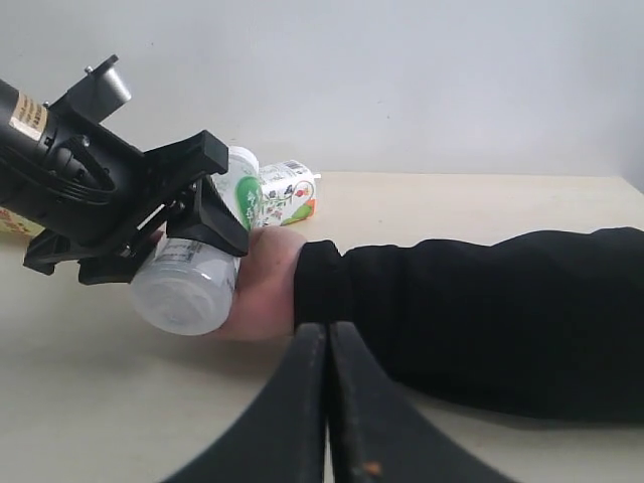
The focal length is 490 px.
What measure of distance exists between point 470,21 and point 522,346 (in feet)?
1.40

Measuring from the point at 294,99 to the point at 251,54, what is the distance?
2.99 inches

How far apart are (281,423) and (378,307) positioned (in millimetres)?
246

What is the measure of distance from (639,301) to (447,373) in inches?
4.60

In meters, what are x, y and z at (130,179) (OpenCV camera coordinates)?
(-0.108, -0.023, 0.283)

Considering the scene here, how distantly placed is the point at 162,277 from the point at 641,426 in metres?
0.33

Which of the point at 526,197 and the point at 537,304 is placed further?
the point at 526,197

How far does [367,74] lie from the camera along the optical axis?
62.4 centimetres

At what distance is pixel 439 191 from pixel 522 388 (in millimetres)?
370

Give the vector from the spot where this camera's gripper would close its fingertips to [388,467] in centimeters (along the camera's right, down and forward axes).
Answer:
(0.7, -0.3, -5.7)

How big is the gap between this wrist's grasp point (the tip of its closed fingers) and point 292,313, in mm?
221

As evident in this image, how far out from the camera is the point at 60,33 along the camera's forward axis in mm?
611

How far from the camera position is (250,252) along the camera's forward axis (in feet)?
1.19

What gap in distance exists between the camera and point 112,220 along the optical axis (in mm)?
281

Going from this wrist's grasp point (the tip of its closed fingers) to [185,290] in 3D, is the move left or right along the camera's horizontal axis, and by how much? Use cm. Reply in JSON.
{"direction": "left", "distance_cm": 8.1}

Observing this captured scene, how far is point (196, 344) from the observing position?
39.3 cm

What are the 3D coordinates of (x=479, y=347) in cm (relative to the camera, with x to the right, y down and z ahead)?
(9.6, 7.7, 30.2)

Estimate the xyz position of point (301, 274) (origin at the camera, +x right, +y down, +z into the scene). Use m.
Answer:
(-0.013, 0.037, 0.337)

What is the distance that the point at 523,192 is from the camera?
646mm

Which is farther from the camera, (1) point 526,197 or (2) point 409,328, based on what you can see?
(1) point 526,197

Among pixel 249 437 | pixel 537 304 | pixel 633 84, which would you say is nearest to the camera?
pixel 249 437

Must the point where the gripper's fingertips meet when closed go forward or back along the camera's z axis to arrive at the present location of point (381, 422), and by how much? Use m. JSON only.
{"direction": "back", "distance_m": 0.045}

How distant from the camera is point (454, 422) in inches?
13.19

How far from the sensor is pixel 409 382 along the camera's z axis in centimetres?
35.1

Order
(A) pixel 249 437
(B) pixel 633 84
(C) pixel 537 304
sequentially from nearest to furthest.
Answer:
(A) pixel 249 437, (C) pixel 537 304, (B) pixel 633 84

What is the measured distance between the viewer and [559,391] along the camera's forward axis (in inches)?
11.78

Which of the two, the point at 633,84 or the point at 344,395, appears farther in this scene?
the point at 633,84
